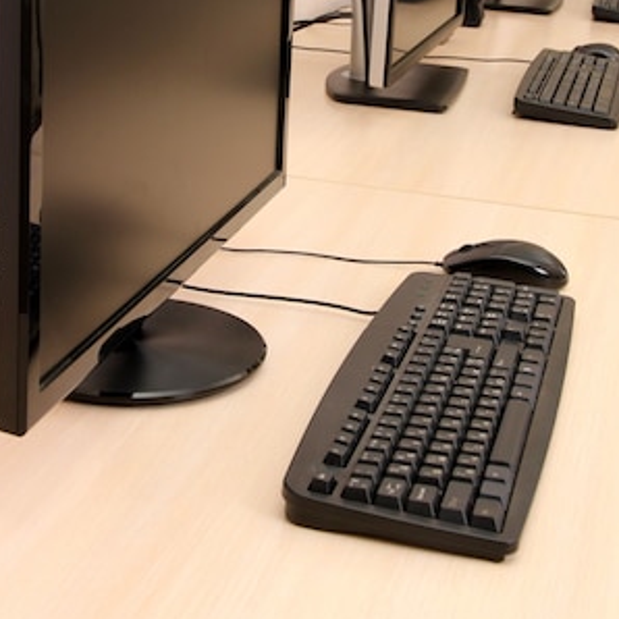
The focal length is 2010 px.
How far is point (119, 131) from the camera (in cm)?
129.8
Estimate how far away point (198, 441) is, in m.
1.36
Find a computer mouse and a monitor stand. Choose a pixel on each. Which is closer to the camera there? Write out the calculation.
Computer mouse: pixel (509, 262), depth ≈ 163.7 cm
Monitor stand: pixel (173, 358), depth ≈ 144.4 cm
Comparison: 144.4 < 163.7
Closer: monitor stand
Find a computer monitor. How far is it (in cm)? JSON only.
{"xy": [131, 96], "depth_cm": 131.0}
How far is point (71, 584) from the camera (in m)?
1.20
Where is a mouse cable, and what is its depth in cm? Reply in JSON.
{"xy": [329, 256], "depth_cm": 169.5}
